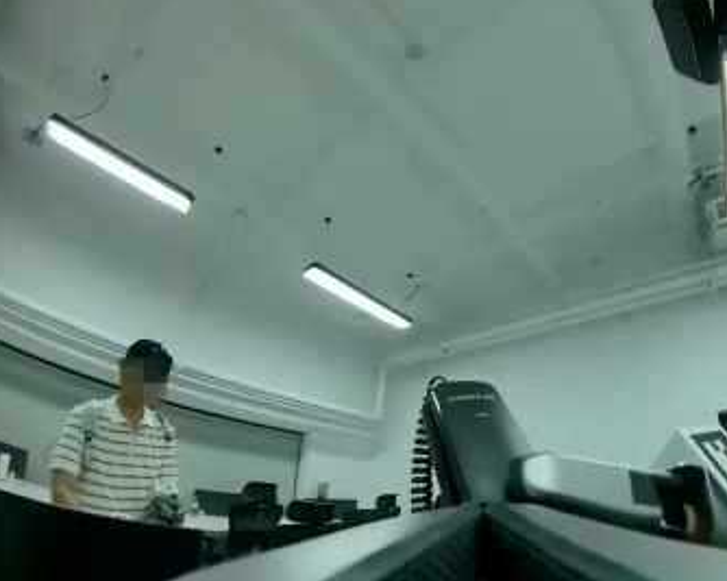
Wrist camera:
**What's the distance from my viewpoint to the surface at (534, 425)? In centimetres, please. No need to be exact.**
269

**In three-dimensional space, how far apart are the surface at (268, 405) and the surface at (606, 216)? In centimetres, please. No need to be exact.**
393

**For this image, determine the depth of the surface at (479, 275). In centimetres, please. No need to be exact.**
349

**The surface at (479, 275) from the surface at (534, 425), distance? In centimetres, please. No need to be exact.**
173

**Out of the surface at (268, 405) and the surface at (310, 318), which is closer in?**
surface at (268, 405)

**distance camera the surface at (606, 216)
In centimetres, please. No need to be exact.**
243

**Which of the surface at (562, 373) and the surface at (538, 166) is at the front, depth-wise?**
surface at (538, 166)

